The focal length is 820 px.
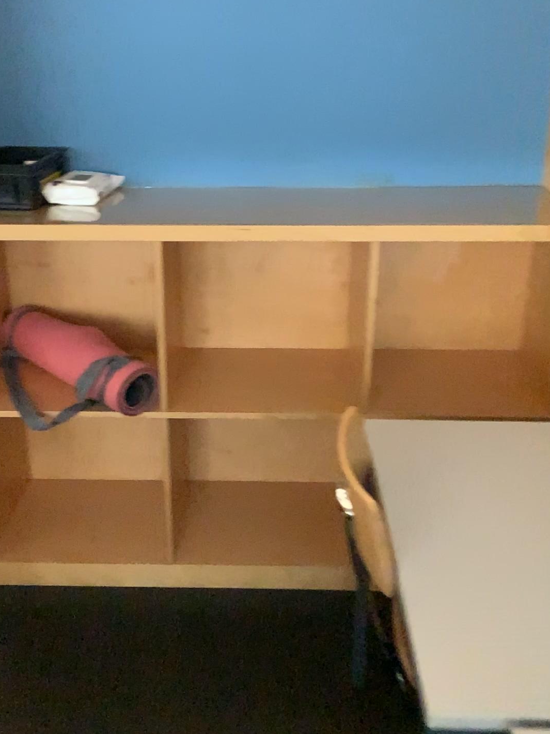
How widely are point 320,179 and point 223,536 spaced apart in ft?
3.63

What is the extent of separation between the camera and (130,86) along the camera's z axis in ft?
7.42

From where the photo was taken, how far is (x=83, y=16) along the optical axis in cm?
218

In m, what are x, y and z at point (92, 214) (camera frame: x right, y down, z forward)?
(-0.47, -0.39, 2.09)

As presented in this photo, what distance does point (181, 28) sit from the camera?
2198 millimetres

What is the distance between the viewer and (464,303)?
2539 mm

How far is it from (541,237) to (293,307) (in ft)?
2.57

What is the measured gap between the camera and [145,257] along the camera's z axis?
2.38 meters

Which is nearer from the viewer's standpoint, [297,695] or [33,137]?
[297,695]

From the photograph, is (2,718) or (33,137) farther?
(33,137)

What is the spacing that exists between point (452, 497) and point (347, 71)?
1.28 m

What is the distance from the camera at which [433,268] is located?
2.50 metres

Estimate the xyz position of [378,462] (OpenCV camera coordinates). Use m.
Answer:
(0.20, 0.19, 1.65)

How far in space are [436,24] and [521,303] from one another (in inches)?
34.0

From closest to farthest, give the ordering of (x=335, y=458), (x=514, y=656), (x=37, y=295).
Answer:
1. (x=514, y=656)
2. (x=37, y=295)
3. (x=335, y=458)

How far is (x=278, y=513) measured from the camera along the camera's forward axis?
2.62 m

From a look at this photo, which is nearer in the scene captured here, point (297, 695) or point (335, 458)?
point (297, 695)

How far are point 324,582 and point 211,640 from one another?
37 centimetres

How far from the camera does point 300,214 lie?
2.15 metres

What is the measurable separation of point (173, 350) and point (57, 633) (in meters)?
0.83

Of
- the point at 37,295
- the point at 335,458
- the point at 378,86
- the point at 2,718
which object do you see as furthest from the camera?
the point at 335,458

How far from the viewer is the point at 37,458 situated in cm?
273

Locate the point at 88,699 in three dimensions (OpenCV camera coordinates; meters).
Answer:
(-0.45, 0.80, 2.02)
